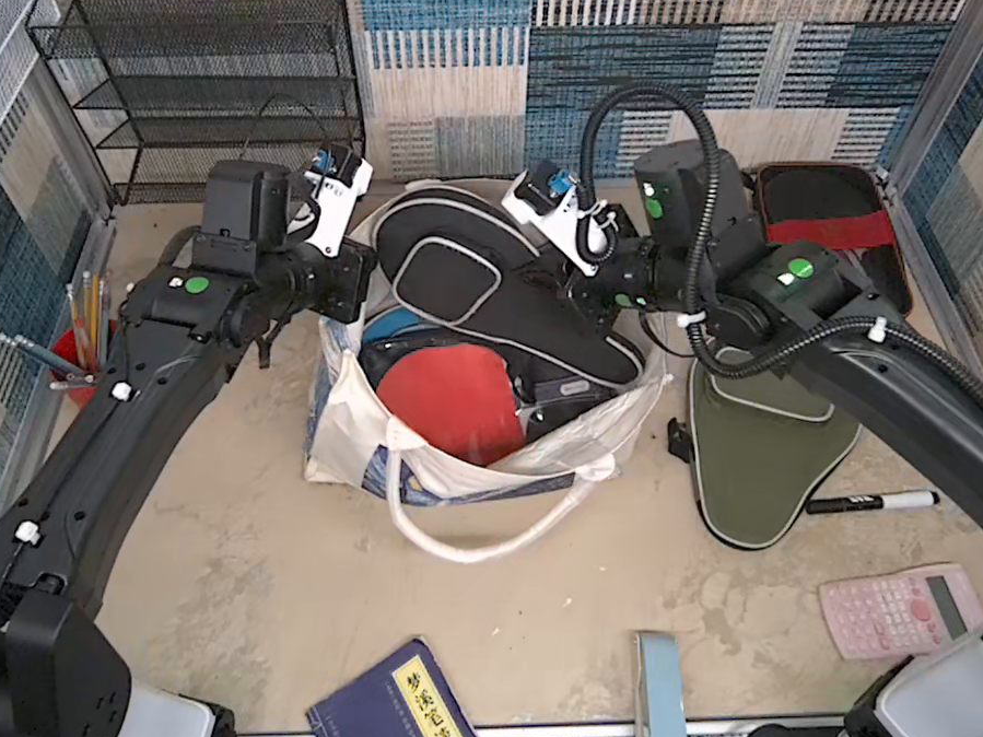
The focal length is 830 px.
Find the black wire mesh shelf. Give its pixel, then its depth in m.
(234, 65), 1.117 m
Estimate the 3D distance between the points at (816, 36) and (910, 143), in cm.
24.5
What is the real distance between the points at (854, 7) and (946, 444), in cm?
76.1
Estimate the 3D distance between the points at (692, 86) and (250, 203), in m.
0.754
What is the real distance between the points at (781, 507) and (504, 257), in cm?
44.7
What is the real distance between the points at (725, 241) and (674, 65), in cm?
62.6
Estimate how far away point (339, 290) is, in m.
0.716
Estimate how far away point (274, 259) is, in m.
0.664
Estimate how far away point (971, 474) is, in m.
0.463
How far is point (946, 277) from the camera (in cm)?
115.9
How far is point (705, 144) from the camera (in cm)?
53.4
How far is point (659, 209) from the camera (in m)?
0.576
